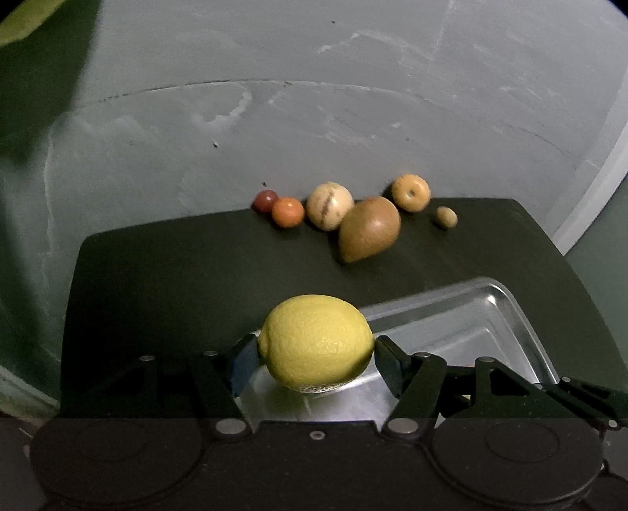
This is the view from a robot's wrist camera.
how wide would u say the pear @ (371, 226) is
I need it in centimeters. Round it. 6 centimeters
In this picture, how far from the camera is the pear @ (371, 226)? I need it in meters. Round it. 0.27 meters
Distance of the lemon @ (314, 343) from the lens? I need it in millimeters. 134 millimeters
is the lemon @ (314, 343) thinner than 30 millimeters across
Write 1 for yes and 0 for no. 0
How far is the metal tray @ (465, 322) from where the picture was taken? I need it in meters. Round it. 0.27 meters
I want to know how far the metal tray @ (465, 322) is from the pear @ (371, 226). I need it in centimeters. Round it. 14 centimeters
